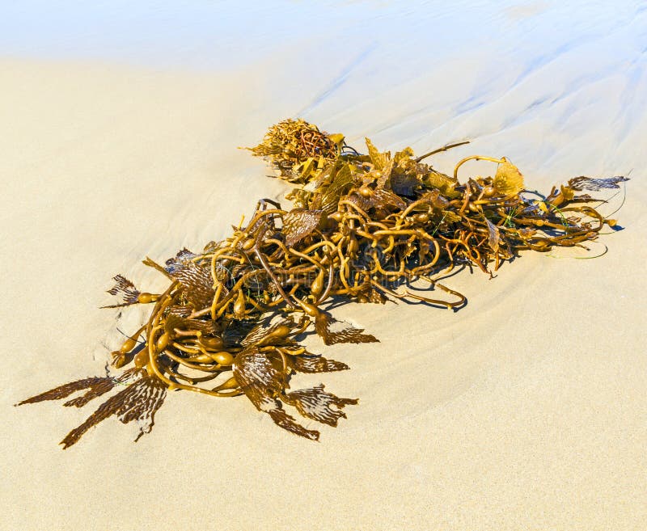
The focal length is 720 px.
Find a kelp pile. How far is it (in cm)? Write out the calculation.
Position in the image: (315, 269)
Edges: (20, 402), (623, 180)
Size in the image = √((623 - 20)² + (402 - 180)²) = 643 px
Physical size ≈ 109.8 cm
Depth = focal length × physical size / size in the image = 720 × 109.8 / 643 = 122.9 cm
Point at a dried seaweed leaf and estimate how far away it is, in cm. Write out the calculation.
Position in the image: (74, 387)
Edges: (16, 404), (118, 381)
Size in the image = √((118 - 16)² + (404 - 381)²) = 105 px
Physical size ≈ 16.0 cm
Depth = focal length × physical size / size in the image = 720 × 16.0 / 105 = 109.7 cm
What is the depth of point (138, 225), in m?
1.552
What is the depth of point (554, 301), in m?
1.262
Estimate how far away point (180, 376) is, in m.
1.098
